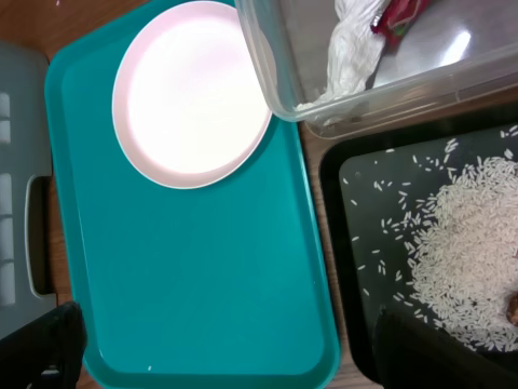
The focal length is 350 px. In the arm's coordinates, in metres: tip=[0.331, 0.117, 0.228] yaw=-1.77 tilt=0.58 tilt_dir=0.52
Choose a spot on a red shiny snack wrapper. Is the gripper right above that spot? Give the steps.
Red shiny snack wrapper: pixel (390, 28)
Where the gripper would land: (333, 234)
Error right in the image ≈ 0.044 m
Error up in the image ≈ 0.161 m
Image right, in the arm's axes = (cos(yaw), sin(yaw)) = (cos(-1.77), sin(-1.77)) = (-0.198, -0.980)
Image up, in the arm's axes = (-sin(yaw), cos(yaw)) = (0.980, -0.198)
Move = error right × image right + error up × image up = 0.044 × (-0.198, -0.980) + 0.161 × (0.980, -0.198) = (0.149, -0.075) m
New position = tip + move = (0.331, 0.117) + (0.149, -0.075) = (0.480, 0.042) m
Length of the move = √(0.149² + (-0.075)²) = 0.167 m
Lined up (within 0.02 m)? 0.167 ≥ 0.02, so no
